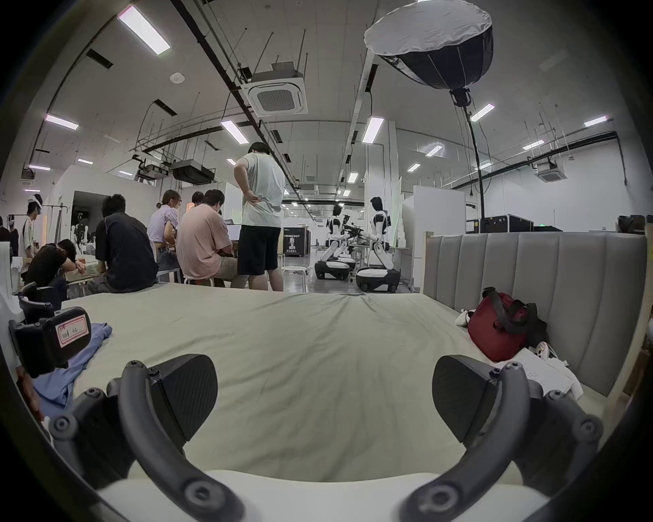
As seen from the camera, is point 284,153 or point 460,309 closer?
point 460,309

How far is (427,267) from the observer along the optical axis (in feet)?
3.356

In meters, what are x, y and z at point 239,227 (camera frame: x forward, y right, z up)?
(2.076, -1.011, 0.395)

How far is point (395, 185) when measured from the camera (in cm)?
552.5

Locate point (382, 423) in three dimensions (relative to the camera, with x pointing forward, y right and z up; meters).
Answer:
(0.237, 0.093, -0.268)

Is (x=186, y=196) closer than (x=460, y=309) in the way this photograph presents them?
No

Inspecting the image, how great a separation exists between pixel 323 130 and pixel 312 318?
6.872 m

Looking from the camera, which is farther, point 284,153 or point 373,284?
point 284,153

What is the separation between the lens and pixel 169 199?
1.513 metres

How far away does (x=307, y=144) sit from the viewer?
640.4 centimetres

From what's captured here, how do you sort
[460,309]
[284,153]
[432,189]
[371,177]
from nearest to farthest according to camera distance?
[460,309], [432,189], [371,177], [284,153]

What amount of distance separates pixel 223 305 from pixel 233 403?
574mm

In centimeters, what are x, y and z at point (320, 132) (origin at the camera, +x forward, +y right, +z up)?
(577.8, -22.1, 450.0)

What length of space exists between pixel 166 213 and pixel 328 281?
9.499 ft

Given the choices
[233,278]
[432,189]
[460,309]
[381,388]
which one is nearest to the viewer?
[381,388]

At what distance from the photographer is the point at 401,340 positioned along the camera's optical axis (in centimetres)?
53.1

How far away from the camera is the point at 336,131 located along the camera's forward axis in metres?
5.714

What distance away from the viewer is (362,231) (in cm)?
291.3

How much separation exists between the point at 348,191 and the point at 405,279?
202.85 inches

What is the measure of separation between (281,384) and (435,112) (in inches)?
266.22

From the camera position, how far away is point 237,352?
42.7cm

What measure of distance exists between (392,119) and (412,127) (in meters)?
0.807

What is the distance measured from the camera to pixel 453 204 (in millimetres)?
2730
